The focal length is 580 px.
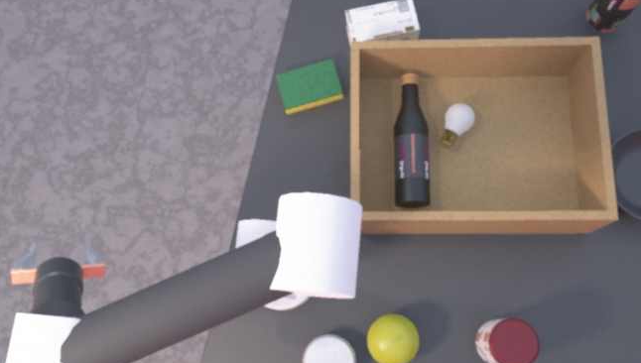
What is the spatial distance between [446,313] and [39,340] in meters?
0.61

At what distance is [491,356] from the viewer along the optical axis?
842 millimetres

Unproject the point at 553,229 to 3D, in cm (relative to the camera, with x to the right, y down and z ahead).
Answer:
(38.2, 7.9, 94.4)

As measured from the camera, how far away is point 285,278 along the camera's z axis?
1.985 ft

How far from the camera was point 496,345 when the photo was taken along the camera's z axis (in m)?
0.83

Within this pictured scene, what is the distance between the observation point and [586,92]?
950 millimetres

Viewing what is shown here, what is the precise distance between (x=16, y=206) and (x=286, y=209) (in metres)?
1.71

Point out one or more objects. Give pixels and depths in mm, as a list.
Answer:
- can [328,362]: 920 mm
- box [383,22]: 1023 mm
- sponge [310,86]: 1053 mm

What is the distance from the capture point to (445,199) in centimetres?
100.4

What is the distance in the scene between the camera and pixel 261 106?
6.692ft

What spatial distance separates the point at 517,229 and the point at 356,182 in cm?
28.2

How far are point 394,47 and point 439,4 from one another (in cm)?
21.2

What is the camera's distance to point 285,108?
1.05m

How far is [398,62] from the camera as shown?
1009 mm

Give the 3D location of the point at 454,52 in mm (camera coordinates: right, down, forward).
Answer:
(222, -214, 966)
